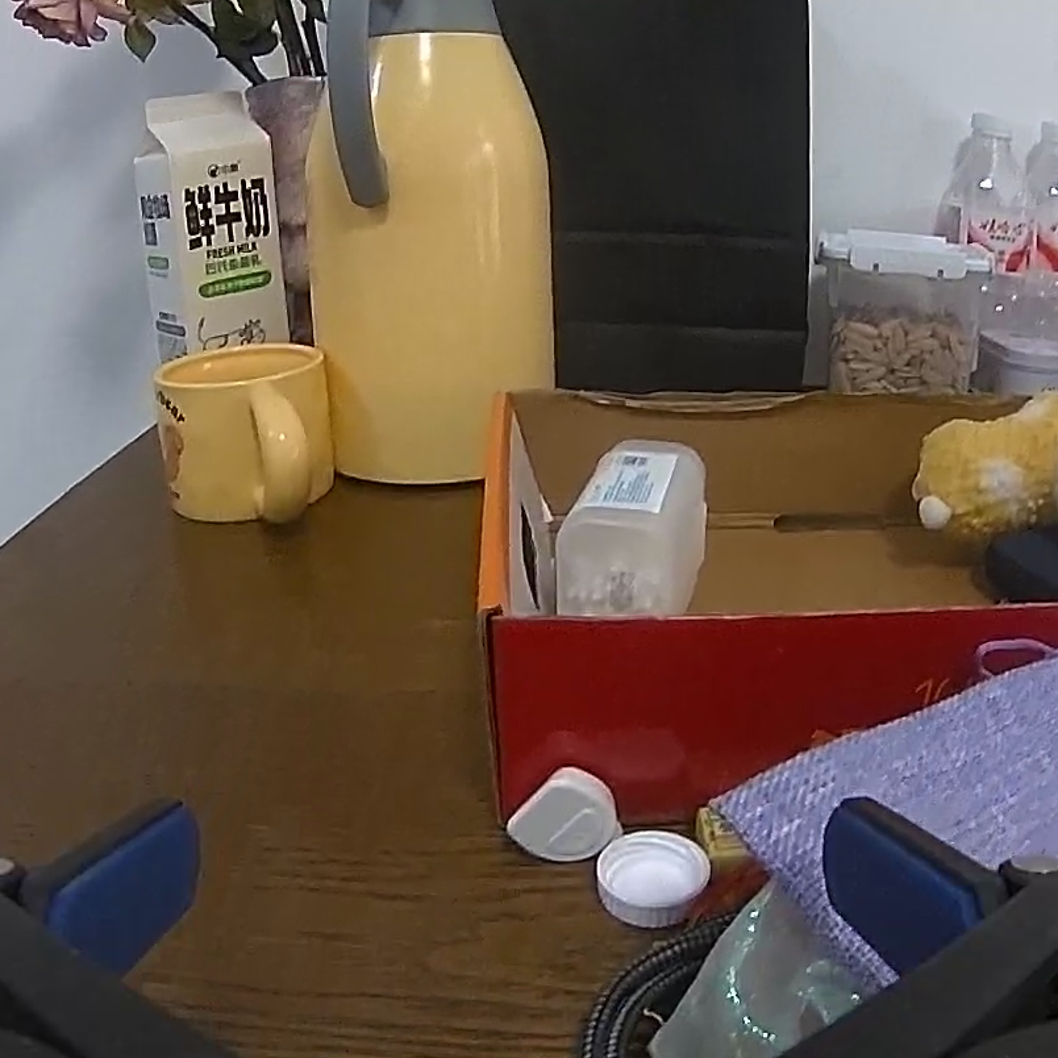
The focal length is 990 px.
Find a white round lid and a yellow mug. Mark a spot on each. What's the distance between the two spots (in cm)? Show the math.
White round lid: pixel (654, 877), depth ≈ 24.6 cm
Yellow mug: pixel (238, 419), depth ≈ 47.5 cm
Offset across the image ≈ 23.2 cm
Depth offset = 47.5 - 24.6 = 22.9 cm
Straight-line distance = sqrt(offset across the image^2 + depth offset^2) = sqrt(23.2^2 + 22.9^2) = 32.6 cm
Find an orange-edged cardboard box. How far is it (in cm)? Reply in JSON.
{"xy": [831, 615], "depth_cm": 24.3}
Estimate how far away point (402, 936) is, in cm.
24.3
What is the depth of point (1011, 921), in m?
0.081
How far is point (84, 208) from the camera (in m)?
0.740
